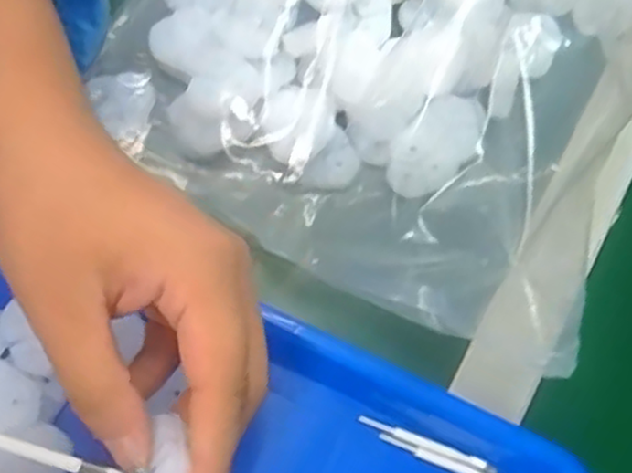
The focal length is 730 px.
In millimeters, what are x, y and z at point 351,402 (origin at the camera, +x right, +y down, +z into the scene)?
(18, 83, 356)

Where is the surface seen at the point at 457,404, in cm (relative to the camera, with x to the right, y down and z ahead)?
(6.7, 8.0, 34.2)

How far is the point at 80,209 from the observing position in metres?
0.239

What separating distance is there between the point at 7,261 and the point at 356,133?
205 millimetres

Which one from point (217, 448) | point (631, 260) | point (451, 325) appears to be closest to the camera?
point (217, 448)

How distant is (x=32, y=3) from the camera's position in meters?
0.298

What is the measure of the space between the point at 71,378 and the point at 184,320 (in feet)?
0.138

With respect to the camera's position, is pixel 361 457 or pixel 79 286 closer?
pixel 79 286

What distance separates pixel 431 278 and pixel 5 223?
0.179m

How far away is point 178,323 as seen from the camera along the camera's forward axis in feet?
0.769

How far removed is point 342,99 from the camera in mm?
387

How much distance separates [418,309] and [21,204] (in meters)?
0.178

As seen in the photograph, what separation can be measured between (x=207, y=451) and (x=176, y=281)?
56 millimetres

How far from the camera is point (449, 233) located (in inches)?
13.24

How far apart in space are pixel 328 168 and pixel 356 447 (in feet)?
0.481

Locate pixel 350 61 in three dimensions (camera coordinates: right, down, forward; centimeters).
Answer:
(1.8, -9.0, 38.6)

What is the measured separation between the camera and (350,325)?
369 millimetres

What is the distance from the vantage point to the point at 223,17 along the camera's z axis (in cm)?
38.7

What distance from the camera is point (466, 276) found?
1.054 ft

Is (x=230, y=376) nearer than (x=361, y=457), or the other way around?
(x=230, y=376)

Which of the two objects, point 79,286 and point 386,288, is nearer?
point 79,286

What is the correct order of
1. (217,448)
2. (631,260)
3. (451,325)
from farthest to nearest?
(631,260) > (451,325) > (217,448)

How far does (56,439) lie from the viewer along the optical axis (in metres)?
0.310
